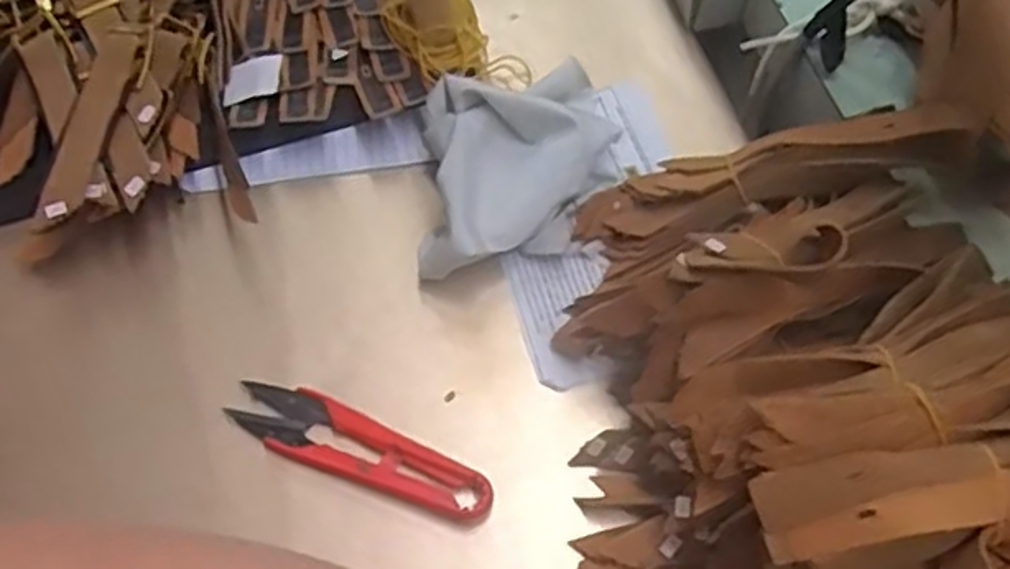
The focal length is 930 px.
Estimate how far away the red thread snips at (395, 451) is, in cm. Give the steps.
Endpoints: (228, 408), (486, 517)
True size ≈ 11.8 cm
Size in pixels = sqrt((486 - 228)^2 + (517 - 408)^2) = 280 px
Depth = focal length * true size / size in pixels = 930 * 11.8 / 280 = 39.2 cm
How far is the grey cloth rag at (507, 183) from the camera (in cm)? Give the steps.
Endpoints: (446, 75), (446, 276)
True size ≈ 9.6 cm
Size in pixels = 276 - 75 = 201 px
Depth = focal length * true size / size in pixels = 930 * 9.6 / 201 = 44.4 cm
